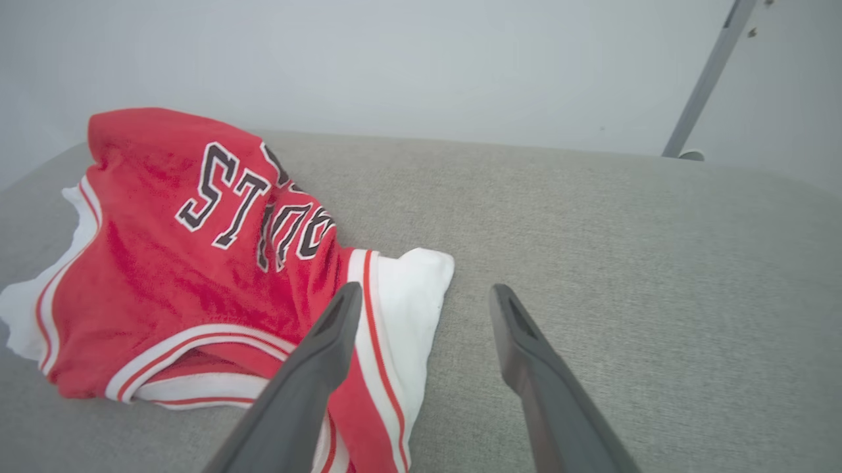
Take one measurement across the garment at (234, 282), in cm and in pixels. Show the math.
True size ≈ 17.5 cm
Edges: (196, 407), (274, 156)
Apparent size = √((274 - 196)² + (407 - 156)²) = 263 px
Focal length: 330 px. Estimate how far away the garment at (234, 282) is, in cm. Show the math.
Distance from the camera = focal length · true size / apparent size = 330 · 17.5 / 263 = 22.0 cm
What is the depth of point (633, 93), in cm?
45.0
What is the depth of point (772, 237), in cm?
26.2
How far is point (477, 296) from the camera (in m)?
0.23
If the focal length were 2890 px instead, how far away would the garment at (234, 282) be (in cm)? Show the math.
Distance from the camera = focal length · true size / apparent size = 2890 · 17.5 / 263 = 192.3 cm
